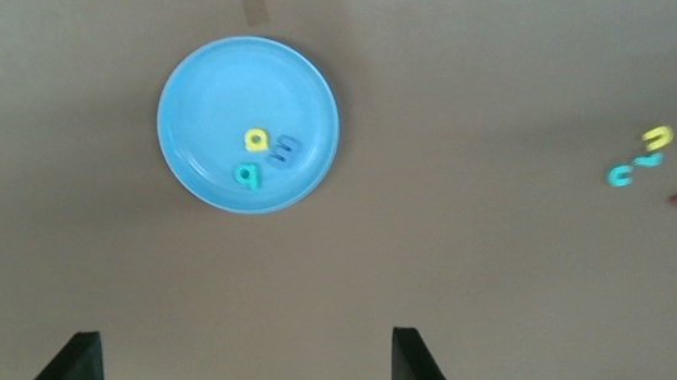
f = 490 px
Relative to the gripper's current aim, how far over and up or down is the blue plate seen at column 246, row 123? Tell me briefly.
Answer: Go 2.9 cm left and 6.2 cm up.
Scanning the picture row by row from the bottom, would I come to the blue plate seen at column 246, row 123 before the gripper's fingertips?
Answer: No.
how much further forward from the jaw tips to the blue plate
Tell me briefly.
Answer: About 39.9 cm.
